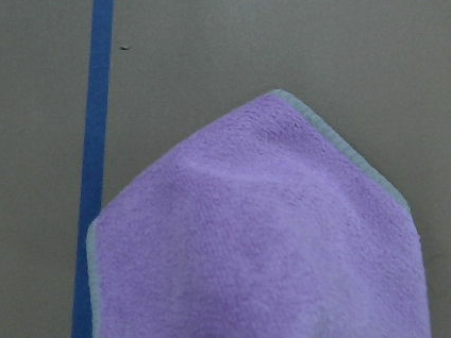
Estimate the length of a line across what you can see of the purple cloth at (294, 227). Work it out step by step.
Physical size ≈ 14.3 cm
Opposite edges: (90, 227), (414, 227)
Size in the image = 414 - 90 = 324 px
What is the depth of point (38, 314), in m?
0.222
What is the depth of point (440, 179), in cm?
23.4
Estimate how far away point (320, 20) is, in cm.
24.6
